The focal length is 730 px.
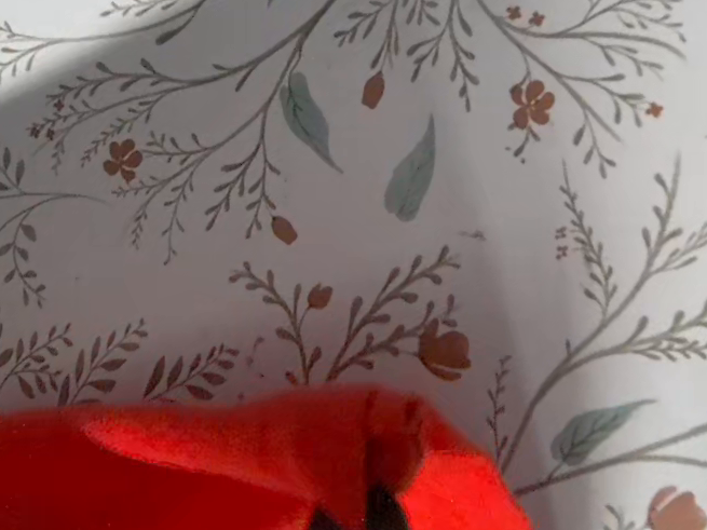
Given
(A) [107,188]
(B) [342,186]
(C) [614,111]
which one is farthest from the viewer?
(A) [107,188]

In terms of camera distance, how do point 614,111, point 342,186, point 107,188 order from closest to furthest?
point 614,111, point 342,186, point 107,188

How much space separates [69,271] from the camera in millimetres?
269

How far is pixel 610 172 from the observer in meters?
0.206

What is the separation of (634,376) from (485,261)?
0.165 feet

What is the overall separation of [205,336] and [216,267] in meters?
0.022

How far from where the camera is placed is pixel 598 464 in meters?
0.218

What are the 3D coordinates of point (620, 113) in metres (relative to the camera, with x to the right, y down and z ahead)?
(0.076, -0.041, 0.203)

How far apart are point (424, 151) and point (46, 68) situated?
14.6 cm

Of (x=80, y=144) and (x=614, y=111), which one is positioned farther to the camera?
(x=80, y=144)

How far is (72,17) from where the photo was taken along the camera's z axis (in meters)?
0.258

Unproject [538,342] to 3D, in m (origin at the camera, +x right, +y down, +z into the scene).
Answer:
(0.054, 0.019, 0.219)

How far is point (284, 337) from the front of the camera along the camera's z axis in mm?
245

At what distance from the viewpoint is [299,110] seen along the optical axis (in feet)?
0.768

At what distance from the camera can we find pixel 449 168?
22.1cm

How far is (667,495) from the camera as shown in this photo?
21.3 centimetres

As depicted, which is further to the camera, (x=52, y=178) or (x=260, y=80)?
(x=52, y=178)

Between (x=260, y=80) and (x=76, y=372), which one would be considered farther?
(x=76, y=372)

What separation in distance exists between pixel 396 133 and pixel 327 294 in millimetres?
53

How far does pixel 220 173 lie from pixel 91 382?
3.39 inches

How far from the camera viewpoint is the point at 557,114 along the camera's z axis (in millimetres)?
208

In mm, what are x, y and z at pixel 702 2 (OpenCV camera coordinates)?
(97, -69, 192)

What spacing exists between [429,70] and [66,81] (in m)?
0.136
